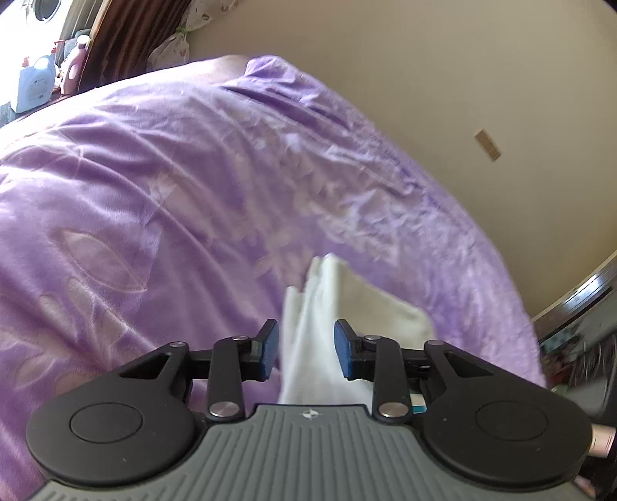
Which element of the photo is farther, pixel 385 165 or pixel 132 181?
pixel 385 165

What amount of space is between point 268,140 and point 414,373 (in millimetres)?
371

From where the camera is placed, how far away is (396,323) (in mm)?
348

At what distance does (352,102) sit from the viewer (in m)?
1.563

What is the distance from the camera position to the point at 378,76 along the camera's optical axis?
1.445m

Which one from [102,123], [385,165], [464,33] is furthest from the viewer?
[464,33]

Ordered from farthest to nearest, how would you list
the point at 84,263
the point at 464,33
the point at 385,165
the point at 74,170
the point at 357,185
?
the point at 464,33, the point at 385,165, the point at 357,185, the point at 74,170, the point at 84,263

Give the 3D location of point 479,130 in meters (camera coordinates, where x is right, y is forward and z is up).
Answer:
(1.122, 1.533, 0.848)

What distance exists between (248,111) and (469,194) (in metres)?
1.905

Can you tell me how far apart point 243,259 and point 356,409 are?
22.0 cm

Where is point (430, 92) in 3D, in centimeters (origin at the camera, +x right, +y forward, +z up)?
(74.4, 145.4, 102.4)

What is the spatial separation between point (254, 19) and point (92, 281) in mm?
1837

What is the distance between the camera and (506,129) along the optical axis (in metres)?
1.473

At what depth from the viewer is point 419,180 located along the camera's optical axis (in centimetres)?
98.9

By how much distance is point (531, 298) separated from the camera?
2.223 m

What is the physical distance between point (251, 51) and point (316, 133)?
1.337 meters

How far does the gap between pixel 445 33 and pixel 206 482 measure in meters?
1.990

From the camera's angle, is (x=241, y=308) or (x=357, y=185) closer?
(x=241, y=308)

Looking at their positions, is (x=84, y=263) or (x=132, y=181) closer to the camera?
(x=84, y=263)

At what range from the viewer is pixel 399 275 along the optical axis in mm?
460

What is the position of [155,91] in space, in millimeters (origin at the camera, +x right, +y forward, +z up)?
(-190, 273, 205)

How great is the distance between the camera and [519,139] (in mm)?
1484

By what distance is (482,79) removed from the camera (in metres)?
1.317
